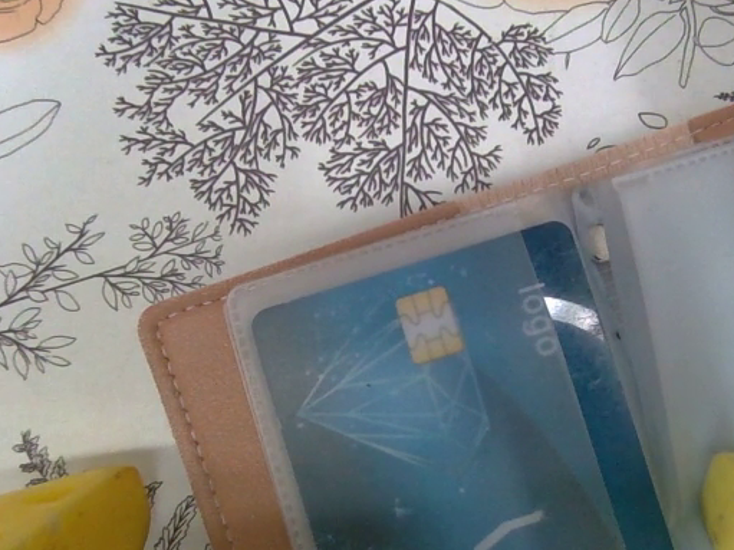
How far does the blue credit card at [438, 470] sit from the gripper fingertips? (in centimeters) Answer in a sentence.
The gap between the jaw tips and the blue credit card at [438, 470] is about 0.7 centimeters.
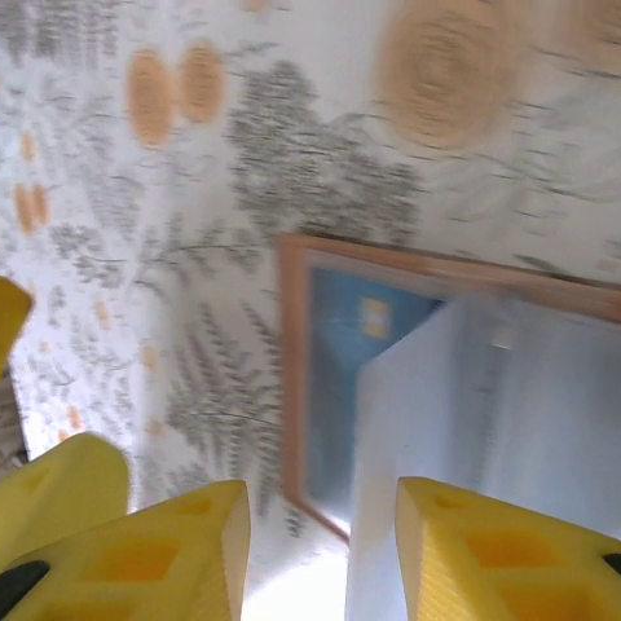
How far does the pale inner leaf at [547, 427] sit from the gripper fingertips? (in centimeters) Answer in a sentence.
The gap between the jaw tips and the pale inner leaf at [547, 427] is about 6.2 centimeters.
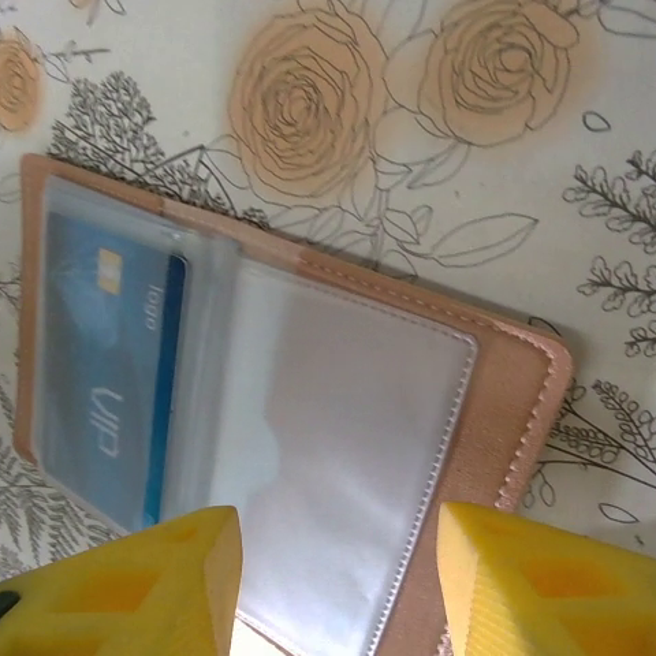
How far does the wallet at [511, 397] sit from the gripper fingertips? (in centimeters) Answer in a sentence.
The gap between the jaw tips and the wallet at [511, 397] is about 4.2 centimeters.
